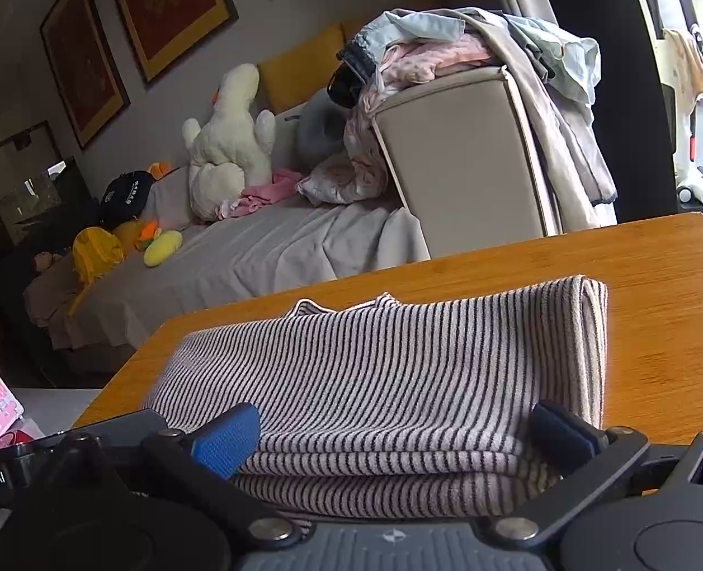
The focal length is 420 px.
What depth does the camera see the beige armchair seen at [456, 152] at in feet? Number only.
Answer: 2.1
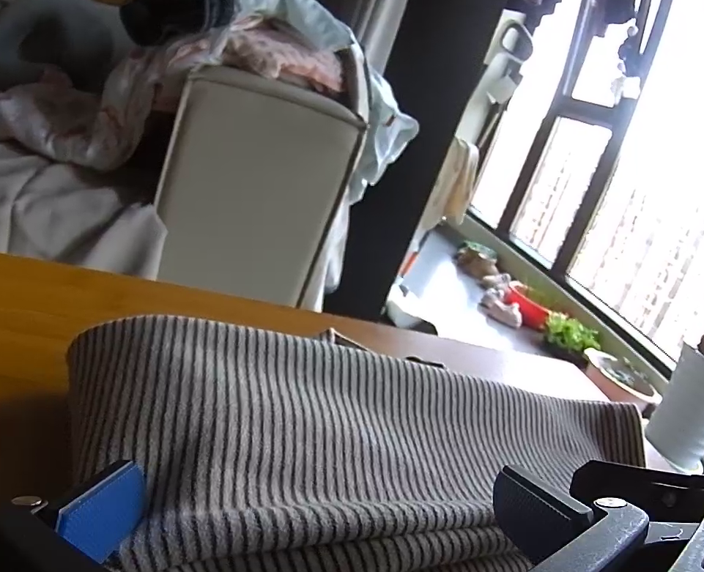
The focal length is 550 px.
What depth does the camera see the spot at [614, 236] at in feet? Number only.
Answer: 8.8
